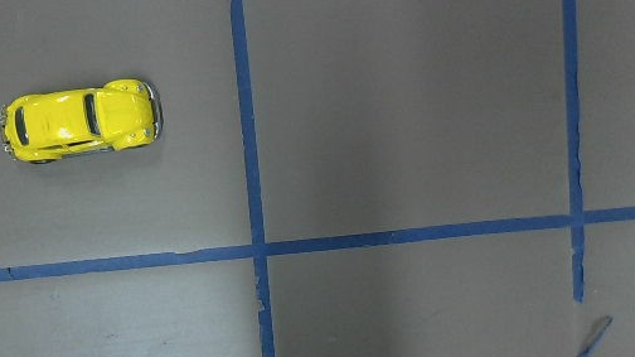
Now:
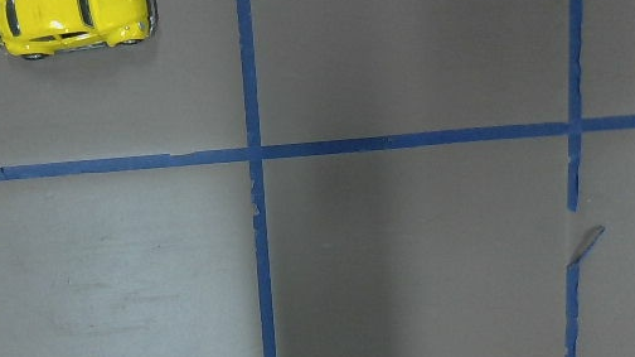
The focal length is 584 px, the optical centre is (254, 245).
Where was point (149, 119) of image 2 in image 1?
[154, 218]
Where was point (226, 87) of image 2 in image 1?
[230, 187]
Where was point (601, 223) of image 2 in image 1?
[609, 314]
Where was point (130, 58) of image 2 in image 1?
[136, 161]
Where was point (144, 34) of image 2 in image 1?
[149, 139]
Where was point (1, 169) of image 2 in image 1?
[9, 270]
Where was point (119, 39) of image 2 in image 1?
[125, 145]
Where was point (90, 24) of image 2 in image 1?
[96, 133]
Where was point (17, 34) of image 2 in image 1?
[25, 143]
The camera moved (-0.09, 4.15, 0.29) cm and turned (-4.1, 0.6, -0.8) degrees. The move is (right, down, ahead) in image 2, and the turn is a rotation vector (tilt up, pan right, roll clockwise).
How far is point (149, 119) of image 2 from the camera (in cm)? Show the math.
Same point in image 1: (154, 218)
Lens distortion: small
Without the rotation = (154, 218) rotated by (4.1, -0.6, 0.8) degrees = (148, 174)
Disparity in y = 174 − 119 = 55 px
Pixels from centre = 174 − 245 = -71 px
Depth = (focal length × move down − pixels from centre × move ahead) ÷ disparity = (584 × 4.15 − (-71) × 0.29) ÷ 55 = (2423.6 − (-20.59)) ÷ 55 = 2444.19 ÷ 55 = 44.4 cm
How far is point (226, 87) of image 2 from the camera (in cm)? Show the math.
Same point in image 1: (230, 187)
Lens distortion: small
Without the rotation = (230, 187) rotated by (4.1, -0.6, 0.8) degrees = (225, 144)
Disparity in y = 144 − 87 = 57 px
Pixels from centre = 144 − 245 = -101 px
Depth = (focal length × move down − pixels from centre × move ahead) ÷ disparity = (584 × 4.15 − (-101) × 0.29) ÷ 57 = (2423.6 − (-29.29)) ÷ 57 = 2452.89 ÷ 57 = 43.0 cm
